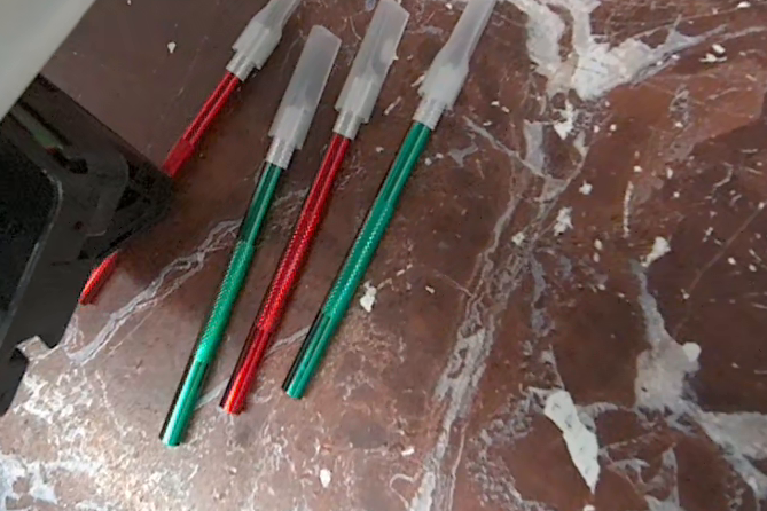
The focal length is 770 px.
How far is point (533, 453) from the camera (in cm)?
23.6
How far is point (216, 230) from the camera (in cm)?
27.6
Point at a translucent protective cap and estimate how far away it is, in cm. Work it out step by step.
Position in the image: (378, 49)
Opposite edges: (342, 137), (396, 1)
Size in the image = √((396 - 342)² + (137 - 1)²) = 146 px
Physical size ≈ 4.8 cm
Distance = focal length · physical size / size in the image = 770 · 4.8 / 146 = 25.3 cm
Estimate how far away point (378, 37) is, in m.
0.269
